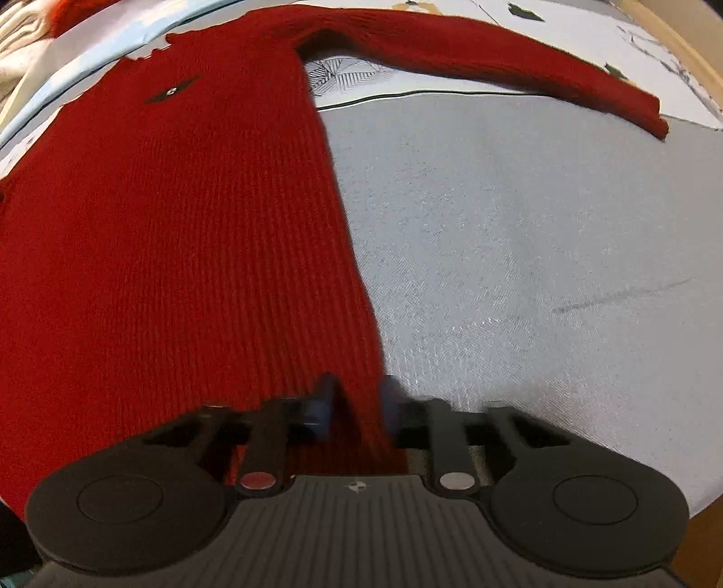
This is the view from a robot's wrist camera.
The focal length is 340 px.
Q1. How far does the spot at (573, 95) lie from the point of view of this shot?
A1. 8.9 inches

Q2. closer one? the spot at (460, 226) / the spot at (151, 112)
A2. The spot at (460, 226)

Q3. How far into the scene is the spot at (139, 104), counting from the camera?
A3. 9.7 inches

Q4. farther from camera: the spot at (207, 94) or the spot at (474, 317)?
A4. The spot at (207, 94)

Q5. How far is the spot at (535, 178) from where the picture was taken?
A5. 8.0 inches

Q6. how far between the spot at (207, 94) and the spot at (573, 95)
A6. 13.6 inches

